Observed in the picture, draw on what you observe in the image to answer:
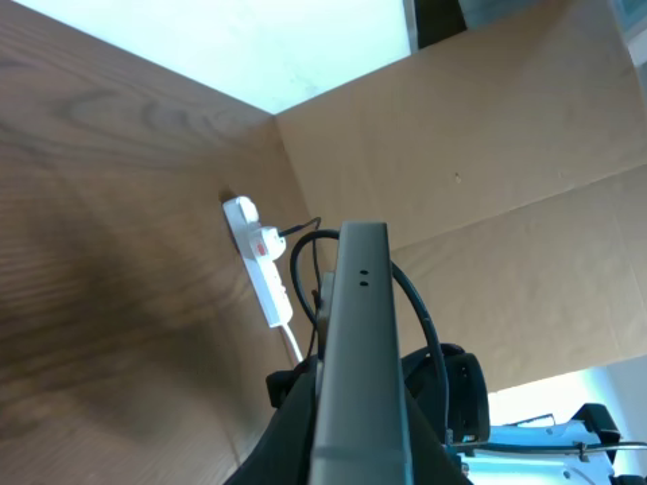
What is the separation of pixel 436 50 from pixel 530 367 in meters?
0.756

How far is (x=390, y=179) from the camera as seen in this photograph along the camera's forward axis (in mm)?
1032

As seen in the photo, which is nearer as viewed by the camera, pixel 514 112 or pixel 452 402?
pixel 452 402

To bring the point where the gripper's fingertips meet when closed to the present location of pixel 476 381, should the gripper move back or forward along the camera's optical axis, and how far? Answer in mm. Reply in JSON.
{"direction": "forward", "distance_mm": 174}

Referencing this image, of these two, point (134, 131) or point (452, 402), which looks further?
point (134, 131)

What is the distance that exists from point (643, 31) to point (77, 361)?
9.788 ft

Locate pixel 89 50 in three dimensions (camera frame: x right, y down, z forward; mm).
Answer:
(-259, -213, 500)

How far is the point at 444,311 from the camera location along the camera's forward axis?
3.386 feet

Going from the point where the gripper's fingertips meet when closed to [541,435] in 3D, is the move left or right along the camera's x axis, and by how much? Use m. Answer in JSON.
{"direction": "right", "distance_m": 0.170}

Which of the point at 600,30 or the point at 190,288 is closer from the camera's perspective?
the point at 190,288

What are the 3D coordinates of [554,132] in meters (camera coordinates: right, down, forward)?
(0.498, -0.237, 0.909)

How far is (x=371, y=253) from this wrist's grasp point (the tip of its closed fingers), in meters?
0.035

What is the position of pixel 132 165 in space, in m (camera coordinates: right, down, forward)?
(-0.213, -0.087, 0.505)

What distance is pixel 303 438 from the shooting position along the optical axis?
0.074 metres

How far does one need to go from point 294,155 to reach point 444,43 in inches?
17.02

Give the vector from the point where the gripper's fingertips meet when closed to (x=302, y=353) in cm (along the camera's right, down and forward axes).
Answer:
(-4.0, 15.5, 65.3)

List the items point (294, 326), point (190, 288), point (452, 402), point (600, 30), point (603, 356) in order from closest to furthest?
1. point (452, 402)
2. point (190, 288)
3. point (294, 326)
4. point (600, 30)
5. point (603, 356)

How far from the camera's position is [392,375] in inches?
3.04

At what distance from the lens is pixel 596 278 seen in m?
0.922

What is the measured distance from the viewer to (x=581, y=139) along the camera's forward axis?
89.5 cm

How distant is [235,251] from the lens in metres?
0.664

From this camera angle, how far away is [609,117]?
873mm

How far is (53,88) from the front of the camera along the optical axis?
1.411 ft

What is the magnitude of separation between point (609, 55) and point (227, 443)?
99.5cm

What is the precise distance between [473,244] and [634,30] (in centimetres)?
226.6

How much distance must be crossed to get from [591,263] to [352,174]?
574 millimetres

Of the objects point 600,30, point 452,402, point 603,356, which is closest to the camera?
point 452,402
